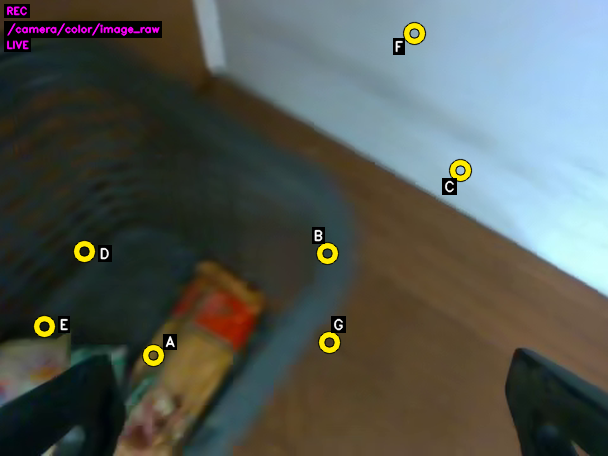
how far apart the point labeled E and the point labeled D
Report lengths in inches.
~3.5 inches

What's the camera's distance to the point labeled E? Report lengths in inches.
~17.6 inches

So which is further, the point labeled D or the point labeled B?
The point labeled D

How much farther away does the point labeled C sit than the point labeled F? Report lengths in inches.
~4.1 inches

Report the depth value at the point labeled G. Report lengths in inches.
~19.8 inches

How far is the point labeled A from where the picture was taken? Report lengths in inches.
~16.5 inches

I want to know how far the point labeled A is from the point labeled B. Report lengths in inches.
~10.4 inches

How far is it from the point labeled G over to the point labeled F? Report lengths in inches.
~14.5 inches

